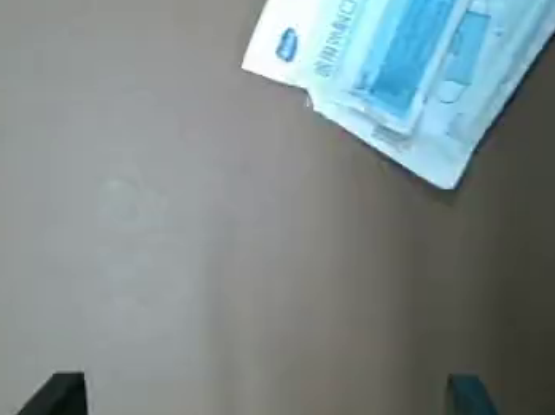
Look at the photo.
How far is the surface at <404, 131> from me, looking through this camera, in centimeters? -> Estimated at 49.9 centimeters.
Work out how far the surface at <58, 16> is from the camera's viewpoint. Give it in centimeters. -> 48.9 centimeters or so.
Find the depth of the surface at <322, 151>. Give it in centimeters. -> Maybe 52.0 centimeters.
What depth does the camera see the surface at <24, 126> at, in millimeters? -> About 512 millimeters.
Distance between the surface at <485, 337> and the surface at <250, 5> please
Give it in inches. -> Straight line: 14.3 inches.
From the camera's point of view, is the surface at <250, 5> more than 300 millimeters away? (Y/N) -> Y
